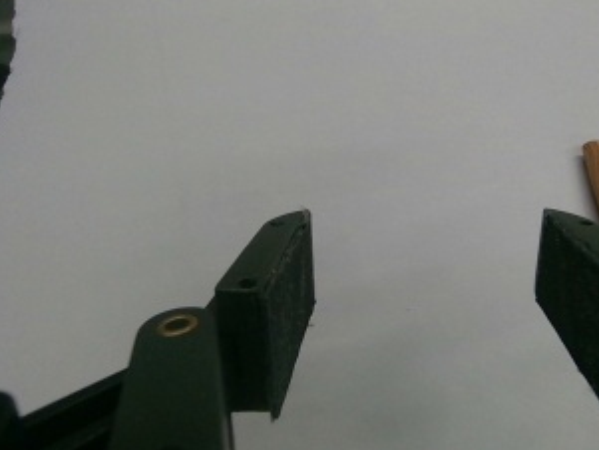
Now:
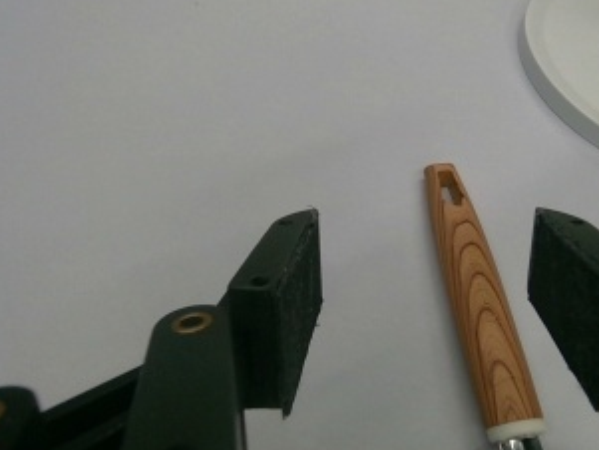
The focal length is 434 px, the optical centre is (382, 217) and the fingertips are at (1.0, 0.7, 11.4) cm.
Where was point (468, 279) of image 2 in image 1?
out of view
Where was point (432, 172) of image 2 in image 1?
[595, 147]
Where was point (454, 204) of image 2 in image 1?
out of view
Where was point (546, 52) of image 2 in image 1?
out of view
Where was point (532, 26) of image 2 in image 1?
out of view
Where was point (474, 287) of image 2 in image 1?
out of view
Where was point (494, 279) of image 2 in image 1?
out of view
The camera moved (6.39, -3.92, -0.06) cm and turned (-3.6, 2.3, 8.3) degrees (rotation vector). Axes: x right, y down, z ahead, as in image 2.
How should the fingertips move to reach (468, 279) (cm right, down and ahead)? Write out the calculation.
In image 1: out of view, so can't triangulate
Estimated depth ~ 17.5 cm
Right of the camera = (x - centre x) * depth / focal length = (468 - 382) * 17.5 / 434 = 3.5 cm
Down from the camera = (y - centre y) * depth / focal length = (279 - 217) * 17.5 / 434 = 2.5 cm
From the fingertips = (right, down, depth) - fingertips = (3.5, 2.5, 17.5) - (1.0, 0.7, 11.4) = (2.5, 1.8, 6.1) cm
Would closing now pinch that exact spot? no
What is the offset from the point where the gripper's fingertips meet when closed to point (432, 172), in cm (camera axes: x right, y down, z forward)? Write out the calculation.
In image 1: (595, 147)
Lens distortion: small
With the camera's turn undone = (595, 147) rotated by (3.6, -2.3, -8.3) degrees = (563, 92)
Shift in x = 563 - 432 = 131 px
Pixels from centre = 563 - 382 = 181 px
Depth = (focal length * move right - pixels from centre * move ahead) / shift = (434 * 6.39 - 181 * (-0.06)) / 131 = (2773.26 - (-10.86)) / 131 = 2784.12 / 131 = 21.3 cm
Right of the camera = (x - centre x) * depth / focal length = (432 - 382) * 21.3 / 434 = 2.5 cm
Down from the camera = (y - centre y) * depth / focal length = (172 - 217) * 21.3 / 434 = -2.2 cm
From the fingertips = (right, down, depth) - fingertips = (2.5, -2.2, 21.3) - (1.0, 0.7, 11.4) = (1.5, -2.9, 9.9) cm
Would closing now pinch that exact spot? no
